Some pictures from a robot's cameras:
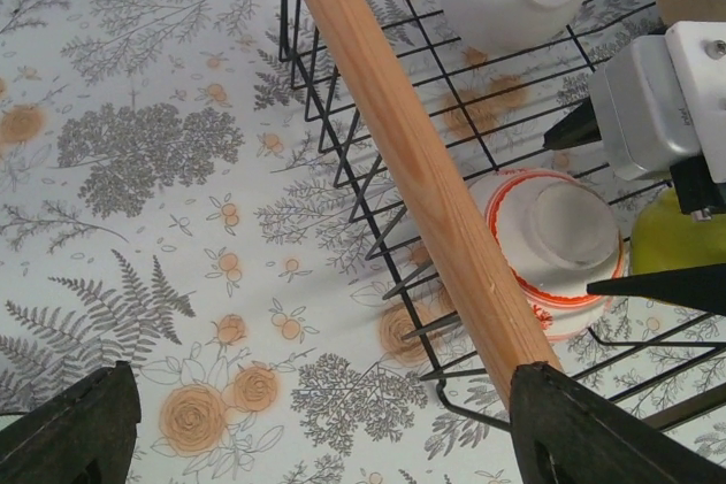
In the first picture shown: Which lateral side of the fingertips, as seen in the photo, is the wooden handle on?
Right
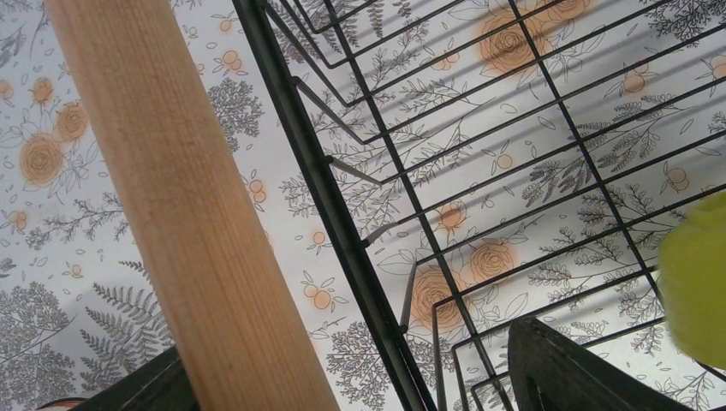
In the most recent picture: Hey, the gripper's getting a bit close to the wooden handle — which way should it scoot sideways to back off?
Right
